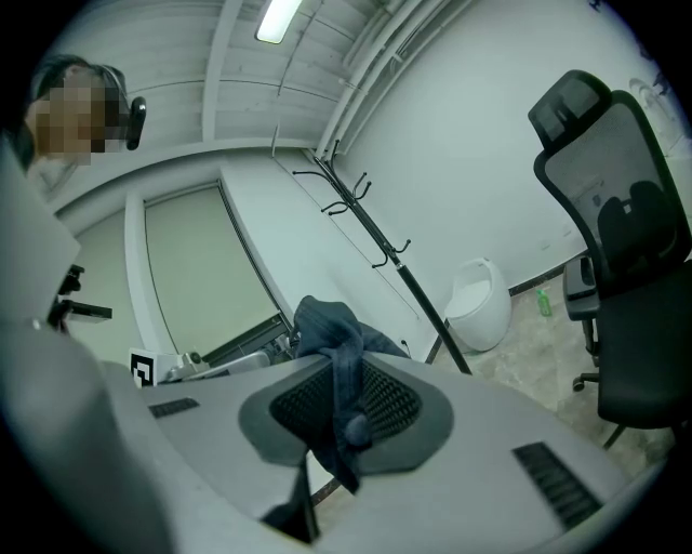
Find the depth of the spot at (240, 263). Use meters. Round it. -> 1.1 m
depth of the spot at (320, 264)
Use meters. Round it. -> 1.2 m
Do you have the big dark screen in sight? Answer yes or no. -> No
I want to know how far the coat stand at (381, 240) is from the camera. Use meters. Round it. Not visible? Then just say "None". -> 0.8 m
